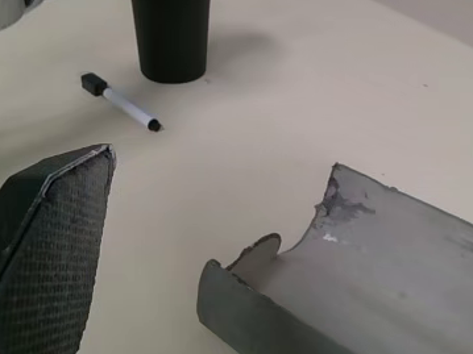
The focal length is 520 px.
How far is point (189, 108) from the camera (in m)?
0.411
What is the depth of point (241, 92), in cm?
43.8
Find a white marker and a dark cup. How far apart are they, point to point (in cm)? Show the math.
White marker: at (95, 84), depth ≈ 41.8 cm
Dark cup: at (183, 42), depth ≈ 43.3 cm
Difference across the image ≈ 7.8 cm
Depth difference = 43.3 − 41.8 = 1.5 cm
Total distance = √(difference across the image² + depth difference²) = √(7.8² + 1.5²) = 7.9 cm
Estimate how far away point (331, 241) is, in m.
0.281
